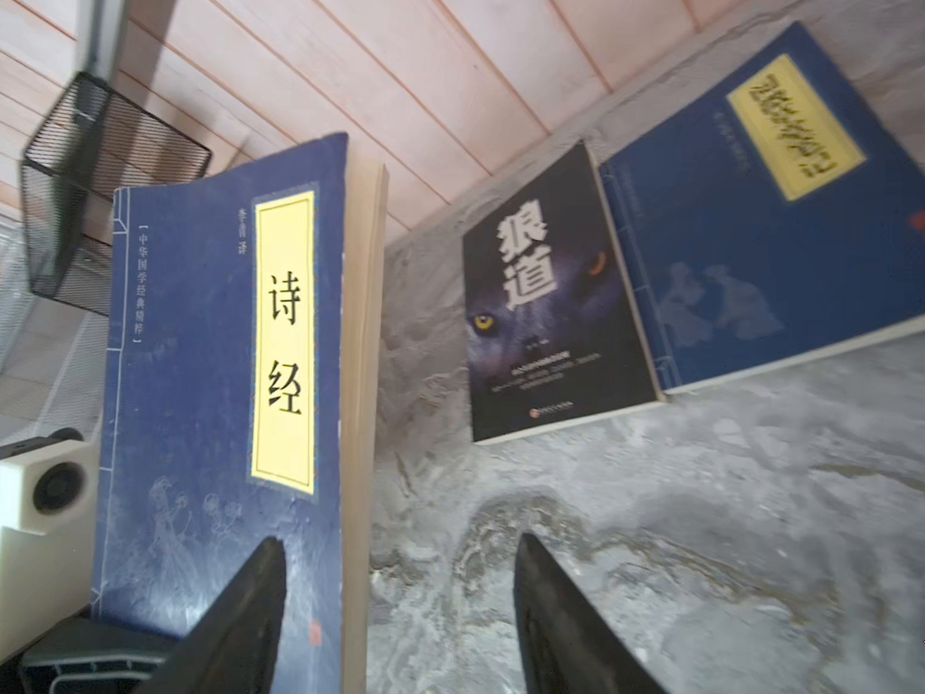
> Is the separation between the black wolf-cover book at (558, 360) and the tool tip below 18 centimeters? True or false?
False.
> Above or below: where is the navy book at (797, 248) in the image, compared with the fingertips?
Above.
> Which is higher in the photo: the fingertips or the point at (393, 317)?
The point at (393, 317).
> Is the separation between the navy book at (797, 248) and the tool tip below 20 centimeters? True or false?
False.
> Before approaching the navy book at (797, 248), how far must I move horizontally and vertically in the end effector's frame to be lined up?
Right: 20.5 centimeters and up: 2.9 centimeters.
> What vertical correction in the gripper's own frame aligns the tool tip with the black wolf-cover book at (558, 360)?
Down: 6.6 centimeters.
